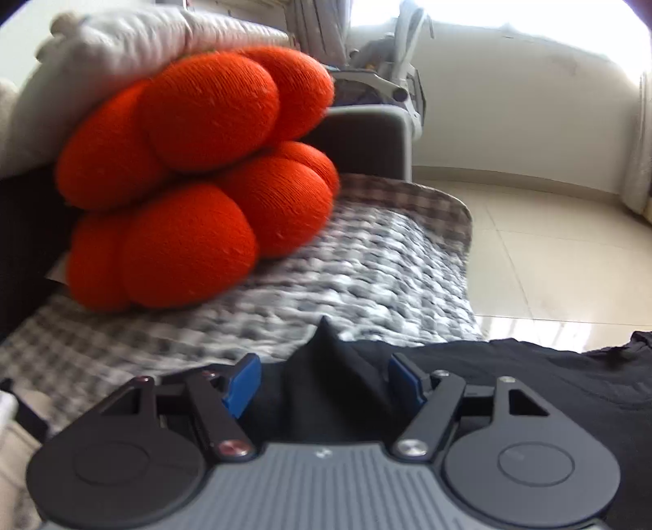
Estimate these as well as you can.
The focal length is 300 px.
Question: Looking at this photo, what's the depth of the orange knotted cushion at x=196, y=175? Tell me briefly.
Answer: Depth: 10.4 inches.

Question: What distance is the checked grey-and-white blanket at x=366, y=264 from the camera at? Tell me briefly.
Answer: Approximately 11.8 inches.

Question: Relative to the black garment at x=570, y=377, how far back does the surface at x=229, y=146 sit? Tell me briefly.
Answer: It's 3.8 inches deeper.

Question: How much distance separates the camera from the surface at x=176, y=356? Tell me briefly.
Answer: Approximately 8.5 inches.

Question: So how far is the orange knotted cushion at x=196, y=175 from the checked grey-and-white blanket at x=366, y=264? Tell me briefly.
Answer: My estimate is 7.5 inches.

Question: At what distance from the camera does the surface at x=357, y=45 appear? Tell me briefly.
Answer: Approximately 55.8 inches.

